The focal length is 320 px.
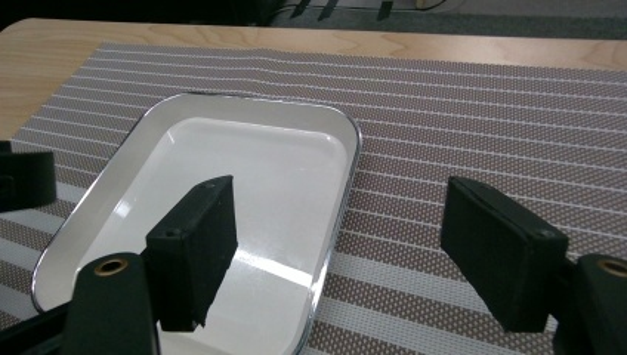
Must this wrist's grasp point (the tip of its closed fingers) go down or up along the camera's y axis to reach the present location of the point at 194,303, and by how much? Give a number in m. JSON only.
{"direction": "down", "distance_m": 0.021}

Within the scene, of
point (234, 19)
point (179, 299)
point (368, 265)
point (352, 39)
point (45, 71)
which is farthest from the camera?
point (234, 19)

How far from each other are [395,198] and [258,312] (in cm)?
9.1

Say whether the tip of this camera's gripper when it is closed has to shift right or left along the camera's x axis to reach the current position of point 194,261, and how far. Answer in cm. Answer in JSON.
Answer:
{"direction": "left", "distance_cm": 3.4}

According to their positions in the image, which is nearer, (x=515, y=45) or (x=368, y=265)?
(x=368, y=265)

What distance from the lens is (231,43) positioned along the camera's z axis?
0.924 ft

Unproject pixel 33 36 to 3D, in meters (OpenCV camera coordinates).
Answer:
(-0.313, -0.158, 0.358)

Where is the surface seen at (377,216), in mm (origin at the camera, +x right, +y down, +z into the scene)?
(34, 21, 170)

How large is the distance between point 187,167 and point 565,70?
250 mm

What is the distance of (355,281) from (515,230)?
0.10 metres

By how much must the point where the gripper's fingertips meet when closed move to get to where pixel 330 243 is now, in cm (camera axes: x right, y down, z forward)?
(-0.1, 2.3, 3.3)

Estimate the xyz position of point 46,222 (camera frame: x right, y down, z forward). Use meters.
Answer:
(-0.172, 0.029, 0.206)

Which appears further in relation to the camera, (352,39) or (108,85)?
(108,85)

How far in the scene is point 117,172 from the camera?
7.86 inches

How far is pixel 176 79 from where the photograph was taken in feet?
0.87

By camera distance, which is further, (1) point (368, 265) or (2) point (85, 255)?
(2) point (85, 255)

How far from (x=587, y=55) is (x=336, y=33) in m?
0.17

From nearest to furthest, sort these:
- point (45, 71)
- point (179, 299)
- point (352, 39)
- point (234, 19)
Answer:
point (179, 299) → point (352, 39) → point (45, 71) → point (234, 19)

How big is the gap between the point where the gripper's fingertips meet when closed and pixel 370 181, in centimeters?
7.4

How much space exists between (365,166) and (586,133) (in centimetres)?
12.1

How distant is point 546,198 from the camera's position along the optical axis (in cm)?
15.9

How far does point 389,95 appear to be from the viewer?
215 millimetres

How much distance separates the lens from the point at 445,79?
215 millimetres

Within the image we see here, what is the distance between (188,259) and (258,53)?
0.23 meters

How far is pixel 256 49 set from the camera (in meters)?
0.27

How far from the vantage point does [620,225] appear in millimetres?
147

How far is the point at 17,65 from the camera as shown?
0.33 meters
